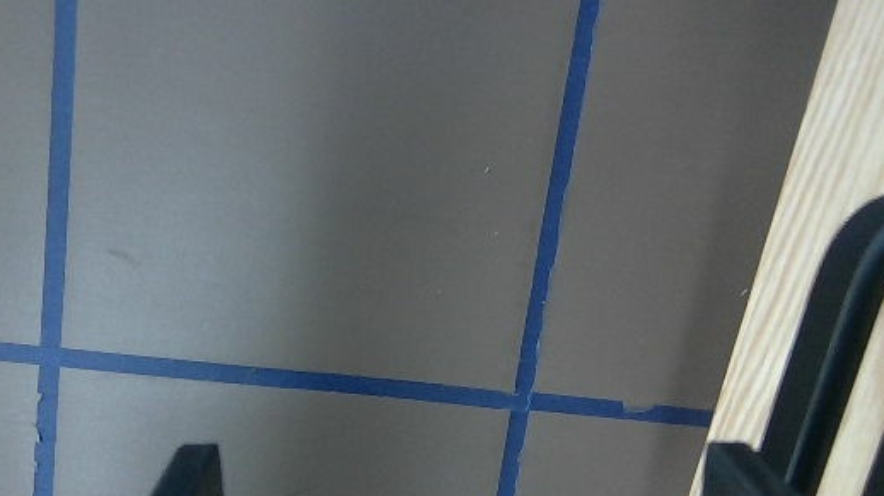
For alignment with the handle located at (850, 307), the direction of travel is right.
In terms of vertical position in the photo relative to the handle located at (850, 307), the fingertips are further down.
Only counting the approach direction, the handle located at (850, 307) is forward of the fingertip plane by 0.012 meters.
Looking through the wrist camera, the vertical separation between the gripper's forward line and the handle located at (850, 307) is 0.029 meters up.
